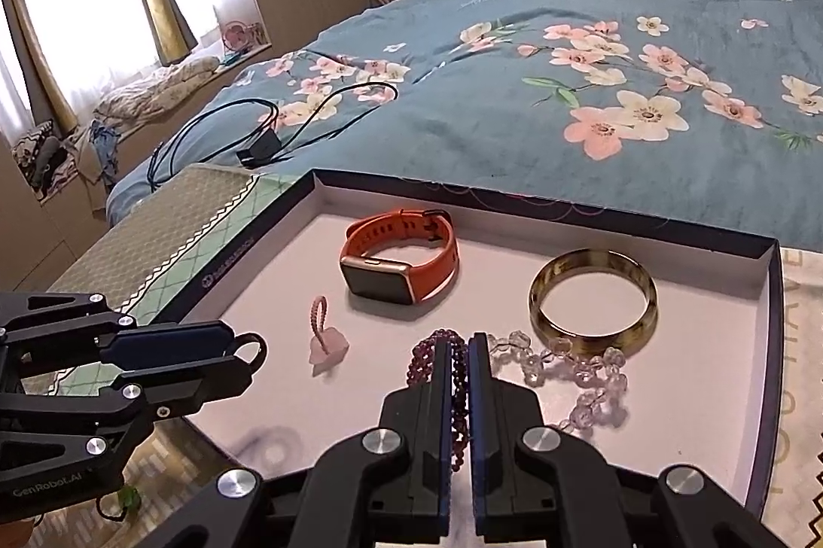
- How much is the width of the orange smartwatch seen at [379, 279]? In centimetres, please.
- About 6.2 centimetres.
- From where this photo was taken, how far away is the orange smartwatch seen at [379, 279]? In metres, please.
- Roughly 0.233 metres from the viewpoint.
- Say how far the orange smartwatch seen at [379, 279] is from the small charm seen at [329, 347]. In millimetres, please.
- I get 43 millimetres.
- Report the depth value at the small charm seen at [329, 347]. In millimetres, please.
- 221 millimetres, roughly.
